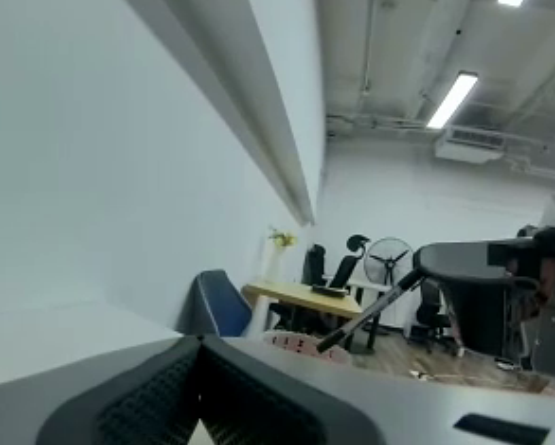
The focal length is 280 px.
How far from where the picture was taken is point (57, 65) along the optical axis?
0.978 ft

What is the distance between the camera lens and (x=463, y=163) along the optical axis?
5.092 meters

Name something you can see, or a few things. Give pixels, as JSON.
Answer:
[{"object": "marker", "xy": [370, 315]}]

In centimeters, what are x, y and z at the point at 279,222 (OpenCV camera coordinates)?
(1.8, 0.1, 243.5)

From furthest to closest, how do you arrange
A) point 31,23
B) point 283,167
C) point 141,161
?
1. point 283,167
2. point 141,161
3. point 31,23

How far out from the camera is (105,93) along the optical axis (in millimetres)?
408

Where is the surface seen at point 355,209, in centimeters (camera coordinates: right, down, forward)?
(133.6, -21.5, 503.1)

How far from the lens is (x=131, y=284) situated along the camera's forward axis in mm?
588

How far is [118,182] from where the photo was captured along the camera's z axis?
48.8cm

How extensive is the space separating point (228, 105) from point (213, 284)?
0.666 meters

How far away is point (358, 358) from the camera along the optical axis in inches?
119.83

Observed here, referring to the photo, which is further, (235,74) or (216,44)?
(235,74)

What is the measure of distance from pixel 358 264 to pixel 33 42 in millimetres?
4957

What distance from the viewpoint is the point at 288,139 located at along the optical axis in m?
1.484

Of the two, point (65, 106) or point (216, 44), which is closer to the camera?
point (65, 106)

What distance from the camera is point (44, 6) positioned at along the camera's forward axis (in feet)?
0.801

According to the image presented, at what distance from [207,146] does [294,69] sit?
71.0 centimetres

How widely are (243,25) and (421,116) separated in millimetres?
4775
